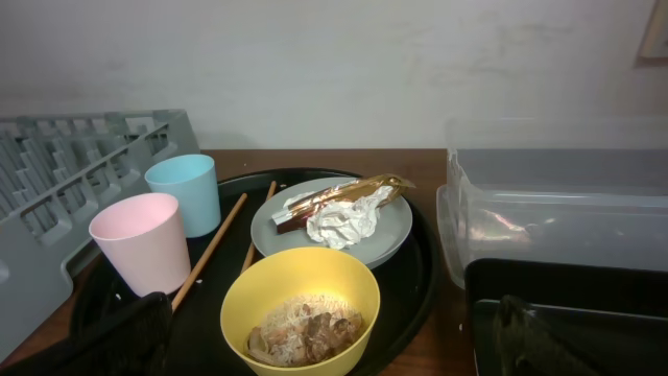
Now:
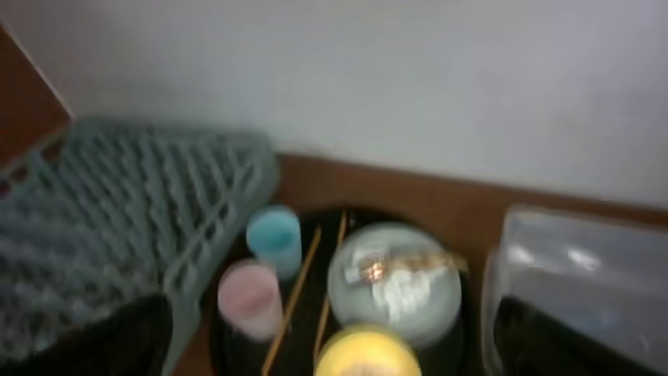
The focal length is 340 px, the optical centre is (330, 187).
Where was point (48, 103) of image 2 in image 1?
out of view
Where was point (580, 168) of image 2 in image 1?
[506, 114]
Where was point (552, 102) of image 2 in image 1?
[464, 44]
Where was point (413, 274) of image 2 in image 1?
[354, 202]
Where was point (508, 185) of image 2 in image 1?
[444, 145]
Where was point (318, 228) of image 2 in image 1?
[243, 195]
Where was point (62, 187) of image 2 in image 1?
out of view
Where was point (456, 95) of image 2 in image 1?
[376, 50]
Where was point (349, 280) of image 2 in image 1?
[277, 222]
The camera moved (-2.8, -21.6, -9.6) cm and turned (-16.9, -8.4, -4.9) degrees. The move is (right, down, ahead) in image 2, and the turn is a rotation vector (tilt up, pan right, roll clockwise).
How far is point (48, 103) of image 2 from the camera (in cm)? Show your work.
Match in image 1: out of view, so can't triangulate
Depth by eye ~ 87.6 cm
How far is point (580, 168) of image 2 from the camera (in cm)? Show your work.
Match in image 1: (506, 114)
Lens distortion: small
With the camera's turn undone = (506, 114) rotated by (16.9, 8.4, 4.9) degrees = (614, 6)
Disparity in y = 6 - 168 = -162 px
Pixels from centre = 6 - 187 = -181 px
Depth = (focal length * move down - pixels from centre * move ahead) / disparity = (340 * (-21.6) - (-181) * (-9.6)) / (-162) = (-7344 - 1737.6) / (-162) = -9081.6 / (-162) = 56.1 cm
